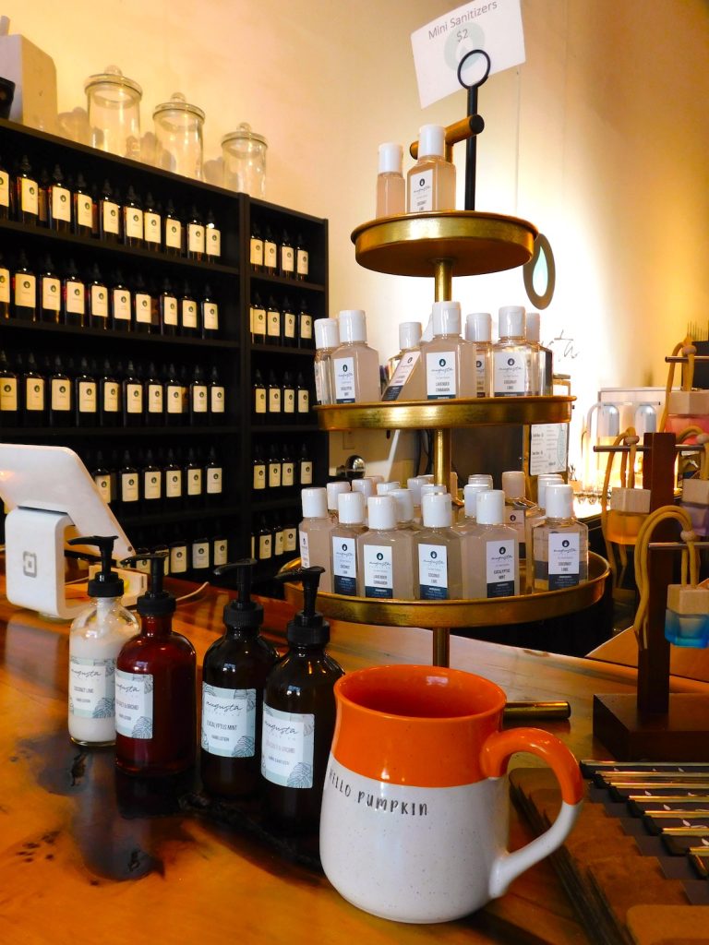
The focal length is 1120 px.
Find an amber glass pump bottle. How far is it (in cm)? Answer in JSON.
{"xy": [299, 717], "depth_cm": 74.6}
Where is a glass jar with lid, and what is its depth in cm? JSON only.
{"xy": [114, 112], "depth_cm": 207.9}
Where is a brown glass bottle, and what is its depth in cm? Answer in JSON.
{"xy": [235, 695], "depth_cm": 79.0}
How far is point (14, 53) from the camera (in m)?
1.82
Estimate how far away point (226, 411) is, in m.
2.33
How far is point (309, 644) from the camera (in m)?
0.76
